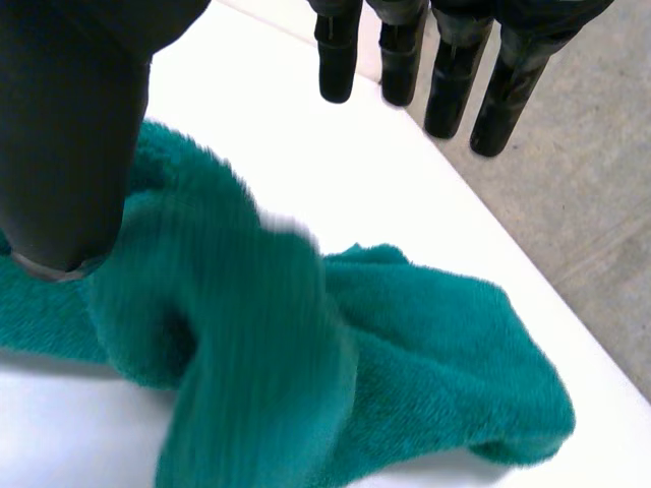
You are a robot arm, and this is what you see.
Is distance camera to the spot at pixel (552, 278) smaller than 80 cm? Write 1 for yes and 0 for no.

1

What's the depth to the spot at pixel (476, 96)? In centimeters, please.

Estimated at 72.6 cm.

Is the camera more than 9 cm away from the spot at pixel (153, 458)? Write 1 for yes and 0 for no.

1

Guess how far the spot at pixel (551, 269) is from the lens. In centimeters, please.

About 60.5 cm.

